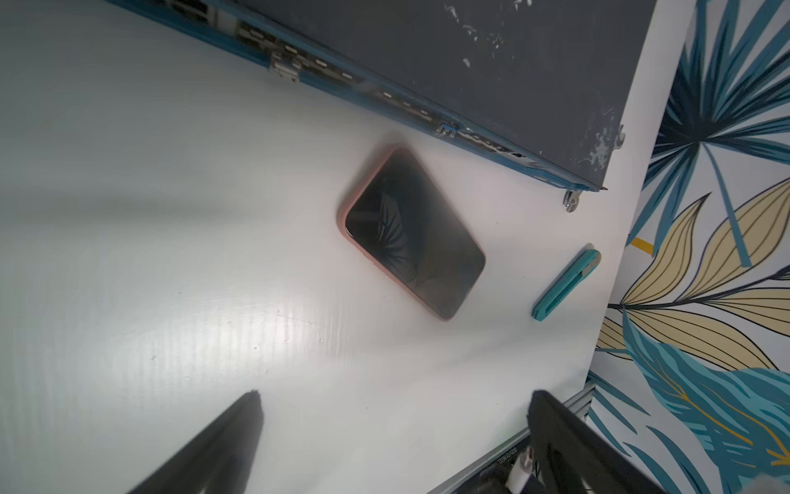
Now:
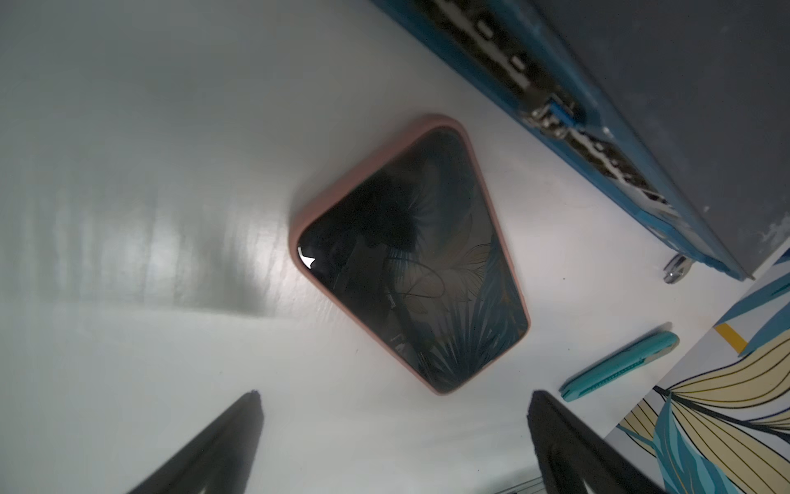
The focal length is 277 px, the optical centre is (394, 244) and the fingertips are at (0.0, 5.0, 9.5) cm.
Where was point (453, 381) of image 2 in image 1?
[451, 309]
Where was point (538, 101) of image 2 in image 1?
[437, 124]
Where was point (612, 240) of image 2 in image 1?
[517, 190]
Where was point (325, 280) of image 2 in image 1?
[361, 244]
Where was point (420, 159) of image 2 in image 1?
[393, 167]
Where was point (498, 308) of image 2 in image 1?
[461, 247]
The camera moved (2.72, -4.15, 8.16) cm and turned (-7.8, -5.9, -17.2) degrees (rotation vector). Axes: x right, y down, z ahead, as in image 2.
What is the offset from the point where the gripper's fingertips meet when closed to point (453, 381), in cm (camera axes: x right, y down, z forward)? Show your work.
Same point in image 1: (451, 309)
Lens distortion: small
With the camera's turn undone = (451, 309) rotated by (7.8, 5.9, 17.2) degrees = (463, 290)
Shift in y = 290 - 381 = -91 px
Pixels from centre = 290 - 244 = 46 px
Depth = (focal length * move down - pixels from centre * move ahead) / shift = (277 * (-4.15) - 46 * 8.16) / (-91) = (-1149.55 - 375.36) / (-91) = -1524.91 / (-91) = 16.8 cm
Right of the camera ~ 3.6 cm
Down from the camera ~ 7.7 cm
From the fingertips = (right, down, depth) - fingertips = (3.6, 7.7, 16.8) - (0.0, 5.0, 9.5) = (3.6, 2.7, 7.3) cm
Between the fingers? no
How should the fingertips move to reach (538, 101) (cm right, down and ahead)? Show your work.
Same point in image 1: (437, 124)
Lens distortion: small, but non-square pixels can throw off triangulation
Depth by eye ~ 7.8 cm
Right of the camera ~ 4.1 cm
Down from the camera ~ -3.8 cm
From the fingertips = (right, down, depth) - fingertips = (4.1, -3.8, 7.8) - (0.0, 5.0, 9.5) = (4.1, -8.8, -1.7) cm
Between the fingers? no
